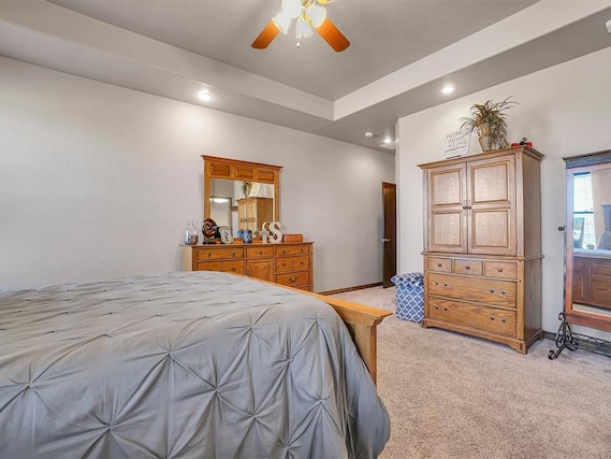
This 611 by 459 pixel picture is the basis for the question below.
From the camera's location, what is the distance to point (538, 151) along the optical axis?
3.23m

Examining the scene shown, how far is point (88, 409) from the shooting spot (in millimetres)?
936

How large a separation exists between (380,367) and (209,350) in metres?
1.84

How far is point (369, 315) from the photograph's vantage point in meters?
1.45

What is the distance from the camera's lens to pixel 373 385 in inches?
55.7

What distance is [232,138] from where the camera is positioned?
450 cm

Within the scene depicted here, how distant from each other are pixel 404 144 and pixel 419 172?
0.52m

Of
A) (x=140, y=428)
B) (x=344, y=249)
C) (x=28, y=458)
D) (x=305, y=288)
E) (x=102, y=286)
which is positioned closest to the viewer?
(x=28, y=458)

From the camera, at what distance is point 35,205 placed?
321 centimetres

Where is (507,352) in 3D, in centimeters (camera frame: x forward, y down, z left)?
(283, 114, -189)

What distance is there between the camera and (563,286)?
9.79 ft

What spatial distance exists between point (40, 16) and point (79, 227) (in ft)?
6.27

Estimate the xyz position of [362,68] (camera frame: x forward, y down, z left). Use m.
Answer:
(3.74, -1.95, -0.70)

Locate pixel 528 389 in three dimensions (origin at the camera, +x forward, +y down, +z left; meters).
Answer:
(2.15, 1.14, -1.59)

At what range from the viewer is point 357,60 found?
358 centimetres

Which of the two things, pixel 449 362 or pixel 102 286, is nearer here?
pixel 102 286

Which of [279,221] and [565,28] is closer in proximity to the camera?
[565,28]

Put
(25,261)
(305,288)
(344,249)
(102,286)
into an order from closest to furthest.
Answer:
(102,286), (25,261), (305,288), (344,249)

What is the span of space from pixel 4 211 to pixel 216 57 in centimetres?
260

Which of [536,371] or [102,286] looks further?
[536,371]

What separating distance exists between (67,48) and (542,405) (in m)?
4.75

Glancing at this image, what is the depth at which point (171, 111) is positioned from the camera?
3.99 metres

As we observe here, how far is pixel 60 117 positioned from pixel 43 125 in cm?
17
